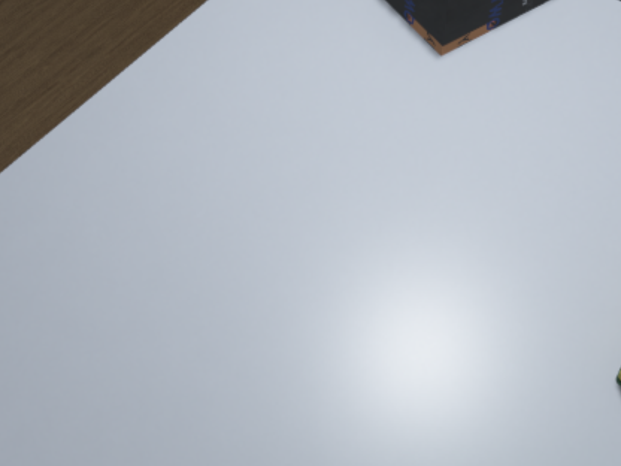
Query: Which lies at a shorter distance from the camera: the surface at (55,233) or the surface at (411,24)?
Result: surface at (55,233)
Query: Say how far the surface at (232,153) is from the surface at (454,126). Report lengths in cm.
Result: 17.9
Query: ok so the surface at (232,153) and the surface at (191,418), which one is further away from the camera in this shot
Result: surface at (232,153)
